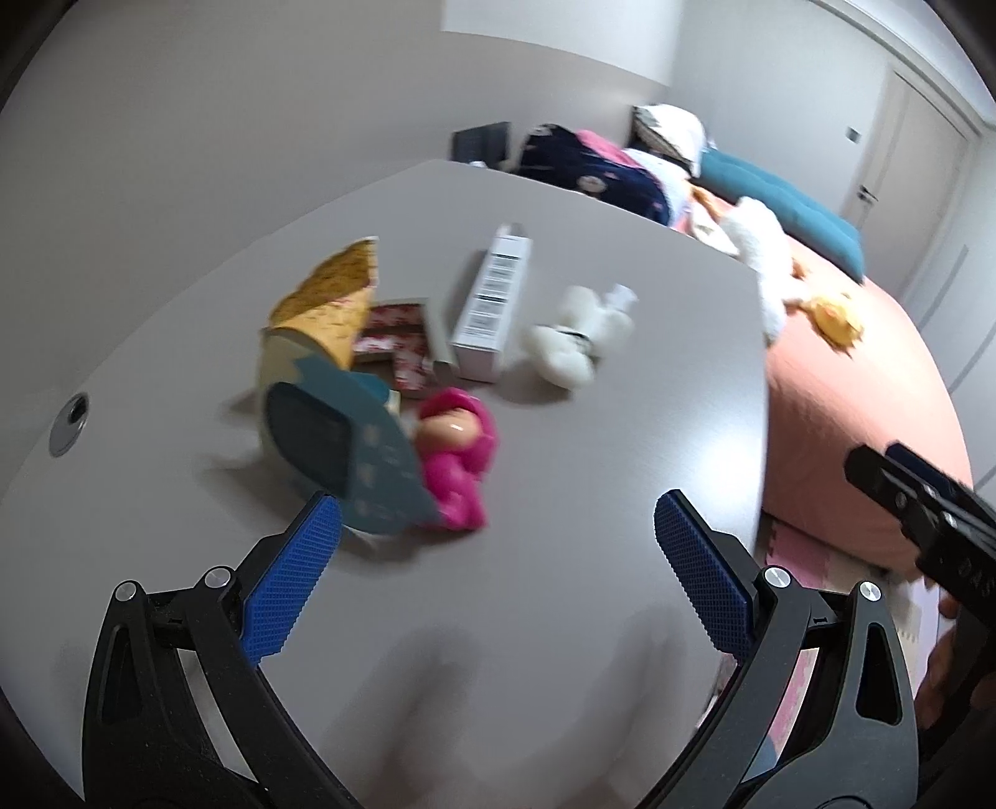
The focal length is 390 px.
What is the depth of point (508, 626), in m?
0.145
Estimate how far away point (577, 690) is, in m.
0.127
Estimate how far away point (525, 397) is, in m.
0.225
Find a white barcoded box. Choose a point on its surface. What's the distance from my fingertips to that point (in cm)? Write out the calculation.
Where the fingertips would meet: pixel (499, 498), depth ~ 13.1 cm
White barcoded box: pixel (489, 310), depth ~ 23.1 cm
Ahead = object depth - fingertip depth = 23.1 - 13.1 = 10.0 cm
Right of the fingertips ~ -0.6 cm
Down from the fingertips ~ -8.8 cm
Total distance = sqrt(ahead**2 + right**2 + down**2) = sqrt(10.0**2 + (-0.6)**2 + (-8.8)**2) = 13.3 cm
